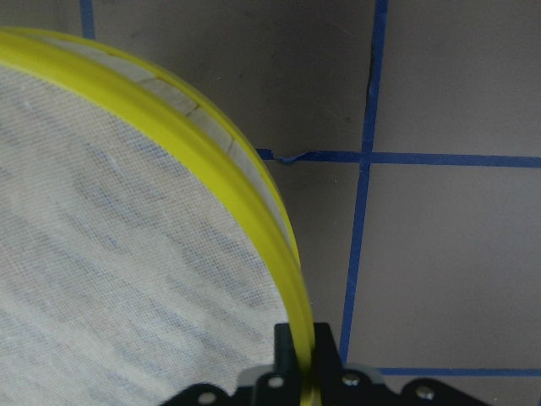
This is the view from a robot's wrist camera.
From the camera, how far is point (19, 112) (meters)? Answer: I'd estimate 0.161 m.
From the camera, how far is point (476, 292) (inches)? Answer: The depth is 15.8 in.
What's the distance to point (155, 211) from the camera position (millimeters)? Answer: It's 181 mm away.
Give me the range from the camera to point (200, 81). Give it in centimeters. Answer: 33.1 cm, roughly.
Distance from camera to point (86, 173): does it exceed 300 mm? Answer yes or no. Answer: no
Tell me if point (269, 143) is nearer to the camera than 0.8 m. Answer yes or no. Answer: yes
